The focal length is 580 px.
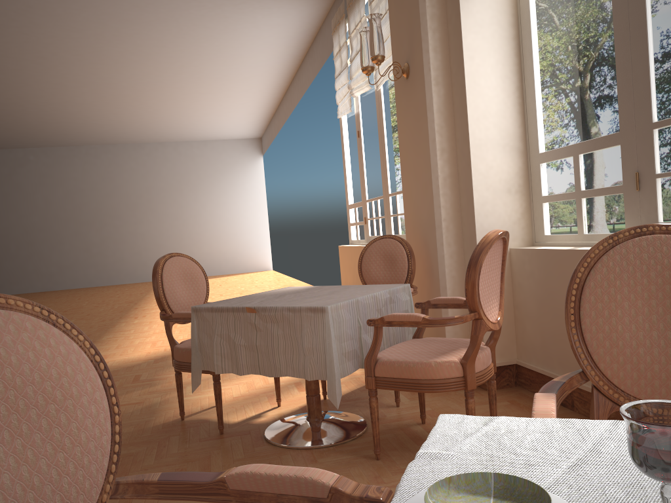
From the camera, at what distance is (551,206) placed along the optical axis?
3.16m

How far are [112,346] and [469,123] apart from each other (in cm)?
436

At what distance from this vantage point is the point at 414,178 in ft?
12.2

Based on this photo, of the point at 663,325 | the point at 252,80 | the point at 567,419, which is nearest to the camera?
the point at 567,419

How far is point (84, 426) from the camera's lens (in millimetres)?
818

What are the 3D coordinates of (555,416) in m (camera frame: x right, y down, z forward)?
(0.38, 0.28, 1.02)

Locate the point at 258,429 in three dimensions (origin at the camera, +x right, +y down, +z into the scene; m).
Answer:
(-0.39, 0.87, 2.97)

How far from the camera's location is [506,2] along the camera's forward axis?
3.27m

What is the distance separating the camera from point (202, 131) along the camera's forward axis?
15701 millimetres

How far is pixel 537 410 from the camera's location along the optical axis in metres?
1.03

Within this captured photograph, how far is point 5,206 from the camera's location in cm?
1599

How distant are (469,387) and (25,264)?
16.6 metres

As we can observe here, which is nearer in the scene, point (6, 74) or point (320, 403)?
point (320, 403)

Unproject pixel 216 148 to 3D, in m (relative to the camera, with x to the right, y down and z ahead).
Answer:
(-3.52, -3.26, 17.19)

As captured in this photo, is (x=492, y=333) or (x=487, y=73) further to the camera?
(x=487, y=73)

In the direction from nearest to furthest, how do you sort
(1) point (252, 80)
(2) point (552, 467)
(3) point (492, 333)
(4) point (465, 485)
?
(4) point (465, 485) → (2) point (552, 467) → (3) point (492, 333) → (1) point (252, 80)

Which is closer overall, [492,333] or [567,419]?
[567,419]

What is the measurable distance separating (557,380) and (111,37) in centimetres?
859

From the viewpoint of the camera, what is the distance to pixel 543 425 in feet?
2.65

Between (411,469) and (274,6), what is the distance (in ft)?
25.7

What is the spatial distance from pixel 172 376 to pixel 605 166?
10.6 ft

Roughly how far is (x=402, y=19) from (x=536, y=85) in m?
1.01

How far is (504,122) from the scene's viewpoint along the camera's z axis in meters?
3.29
